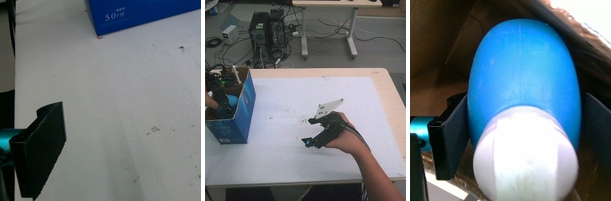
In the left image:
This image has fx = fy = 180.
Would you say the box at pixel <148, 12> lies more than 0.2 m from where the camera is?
Yes

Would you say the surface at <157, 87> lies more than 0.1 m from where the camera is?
Yes

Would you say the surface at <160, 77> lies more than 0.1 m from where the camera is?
Yes

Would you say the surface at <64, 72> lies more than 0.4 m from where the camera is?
No

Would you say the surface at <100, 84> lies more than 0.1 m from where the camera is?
Yes

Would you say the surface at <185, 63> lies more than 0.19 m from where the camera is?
Yes

